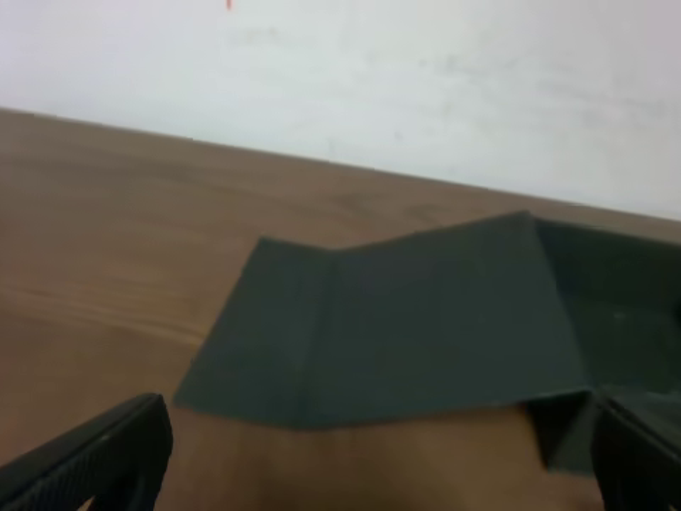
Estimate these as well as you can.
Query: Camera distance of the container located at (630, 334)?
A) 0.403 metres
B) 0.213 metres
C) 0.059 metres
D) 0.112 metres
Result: A)
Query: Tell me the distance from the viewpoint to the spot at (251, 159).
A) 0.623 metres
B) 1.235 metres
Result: A)
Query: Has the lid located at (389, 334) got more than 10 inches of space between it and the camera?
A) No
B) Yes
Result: B)
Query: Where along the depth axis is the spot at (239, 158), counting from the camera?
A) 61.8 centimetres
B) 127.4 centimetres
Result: A)
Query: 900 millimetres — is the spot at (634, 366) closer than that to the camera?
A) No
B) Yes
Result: B)
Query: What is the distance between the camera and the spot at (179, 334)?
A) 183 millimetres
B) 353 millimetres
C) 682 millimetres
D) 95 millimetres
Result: B)
